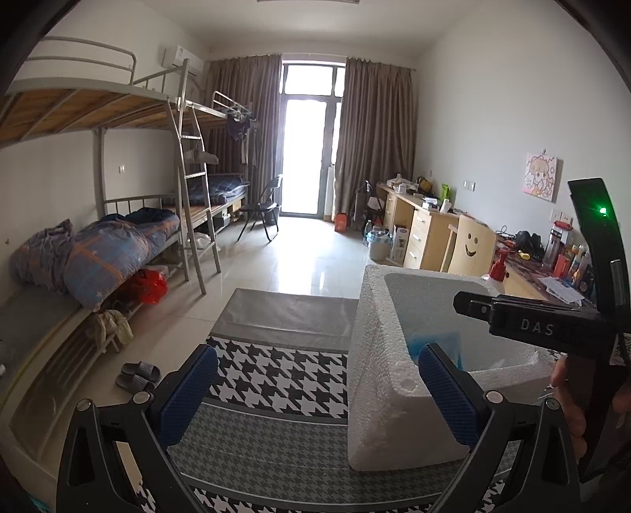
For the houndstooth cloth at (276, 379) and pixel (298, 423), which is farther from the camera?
I'd go with the houndstooth cloth at (276, 379).

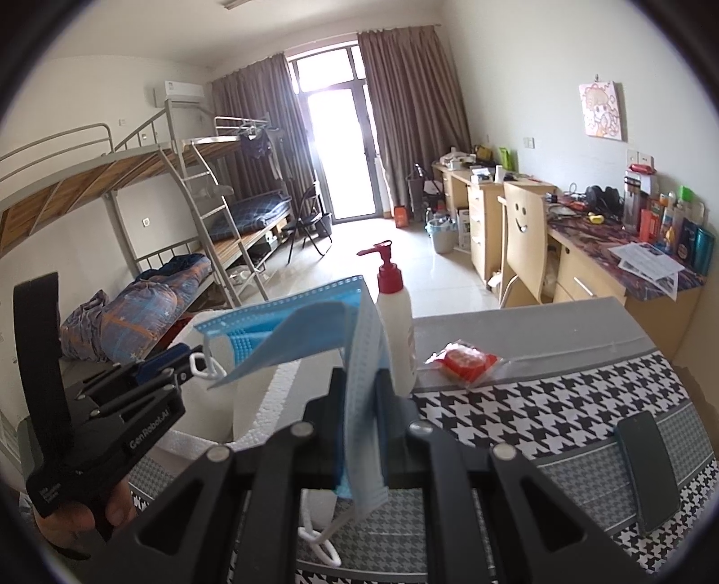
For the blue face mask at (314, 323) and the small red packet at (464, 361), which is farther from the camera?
I'd go with the small red packet.

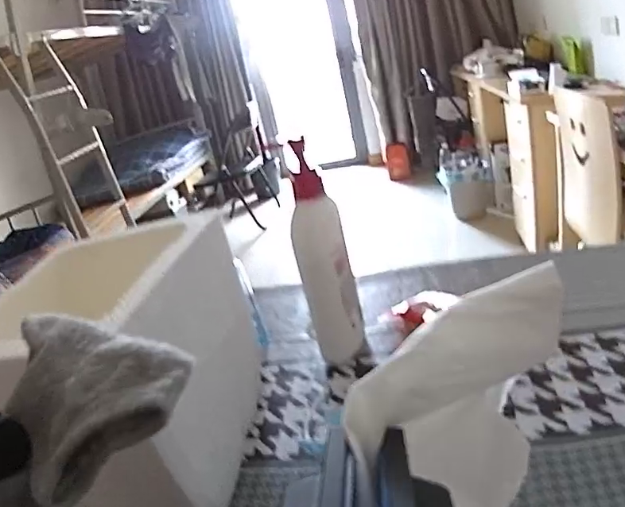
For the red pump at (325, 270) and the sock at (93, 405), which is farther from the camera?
I'd go with the red pump.

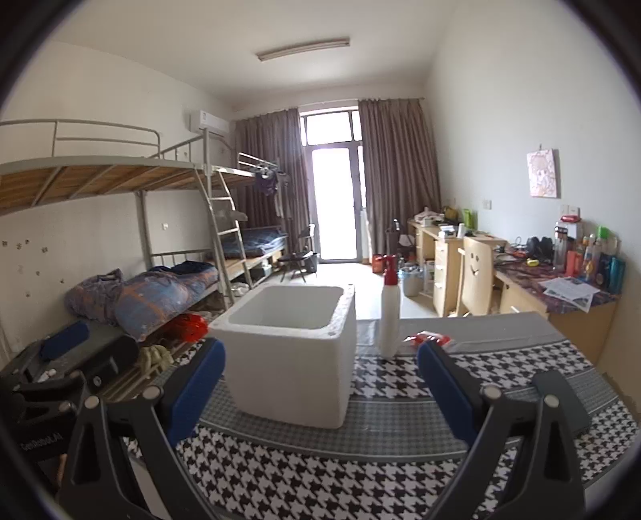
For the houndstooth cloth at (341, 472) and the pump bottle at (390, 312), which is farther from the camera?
I'd go with the pump bottle.

